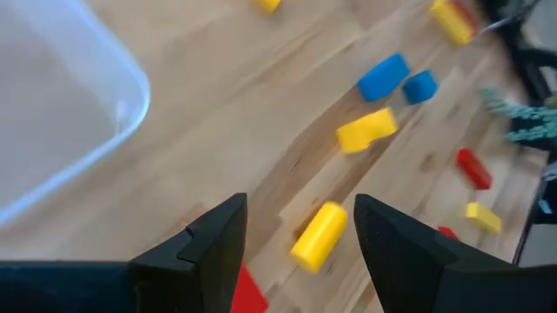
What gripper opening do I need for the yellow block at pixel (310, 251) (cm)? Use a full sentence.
Side to side, the width of the yellow block at pixel (310, 251) is about 2.9 centimeters.
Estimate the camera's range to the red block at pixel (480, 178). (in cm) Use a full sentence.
Relative to the camera, the red block at pixel (480, 178) sits at a depth of 43.7 centimeters.
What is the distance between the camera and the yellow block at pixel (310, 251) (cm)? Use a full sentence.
Relative to the camera, the yellow block at pixel (310, 251) sits at a depth of 24.9 centimeters.
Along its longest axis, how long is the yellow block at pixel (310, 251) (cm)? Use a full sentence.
The longest side of the yellow block at pixel (310, 251) is approximately 6.7 centimeters.
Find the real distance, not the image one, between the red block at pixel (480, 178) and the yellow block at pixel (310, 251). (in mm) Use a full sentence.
The Euclidean distance from the red block at pixel (480, 178) to the yellow block at pixel (310, 251) measures 348 millimeters.
